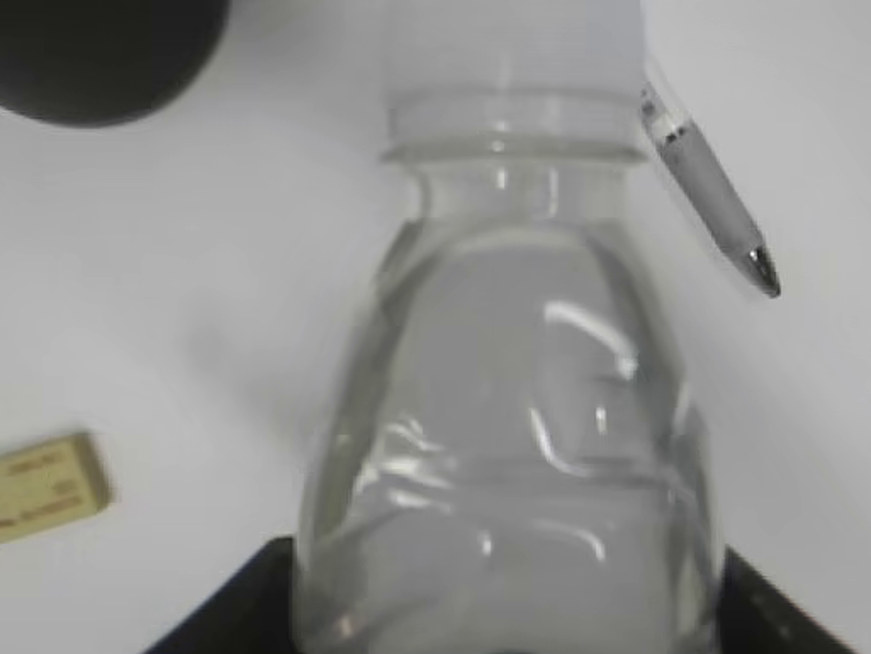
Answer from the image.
Distance between the small yellow eraser seen at (x=48, y=484) and the pen seen at (x=678, y=140) please
(a) 19 cm
(b) 10 cm
(c) 36 cm
(a)
wondering how long the pen is
(a) 7 cm
(b) 4 cm
(a)
